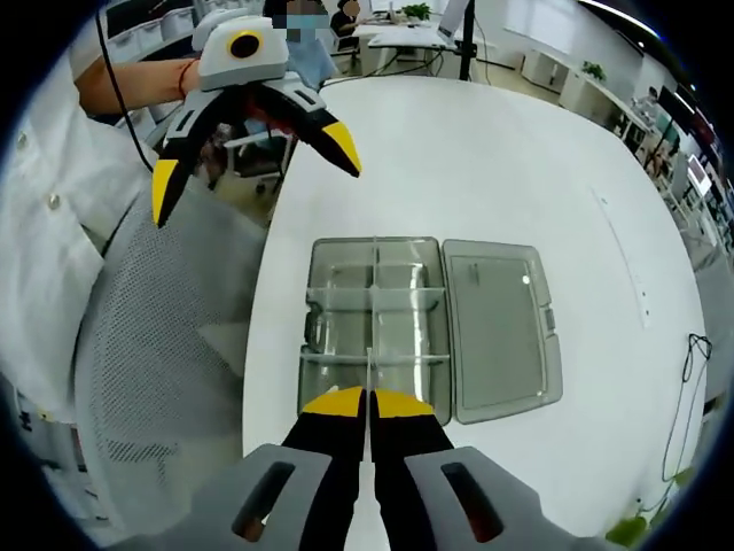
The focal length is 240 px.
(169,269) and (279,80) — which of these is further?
(169,269)

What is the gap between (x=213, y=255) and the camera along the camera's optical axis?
0.750 feet

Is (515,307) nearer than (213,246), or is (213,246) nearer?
(515,307)

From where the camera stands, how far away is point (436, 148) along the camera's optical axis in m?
0.339

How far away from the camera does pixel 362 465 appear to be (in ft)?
0.575

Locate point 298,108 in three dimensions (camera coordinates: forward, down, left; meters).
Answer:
(0.154, -0.140, 0.056)

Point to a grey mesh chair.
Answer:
(172, 346)

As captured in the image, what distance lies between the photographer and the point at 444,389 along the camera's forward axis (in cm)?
17.9

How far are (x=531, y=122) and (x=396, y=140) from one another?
15.19 inches

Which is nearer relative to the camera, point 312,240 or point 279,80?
point 279,80

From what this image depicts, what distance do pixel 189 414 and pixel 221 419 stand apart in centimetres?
3.7

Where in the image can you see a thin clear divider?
[369,364]

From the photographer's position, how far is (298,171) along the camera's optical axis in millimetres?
336

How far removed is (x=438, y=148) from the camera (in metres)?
0.339

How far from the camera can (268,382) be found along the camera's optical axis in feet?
0.698

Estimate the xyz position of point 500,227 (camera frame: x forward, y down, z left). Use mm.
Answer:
(268, -67, -167)

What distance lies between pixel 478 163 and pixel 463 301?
25.0 cm

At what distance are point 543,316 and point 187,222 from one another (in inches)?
14.66

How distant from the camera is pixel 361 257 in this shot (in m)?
0.242
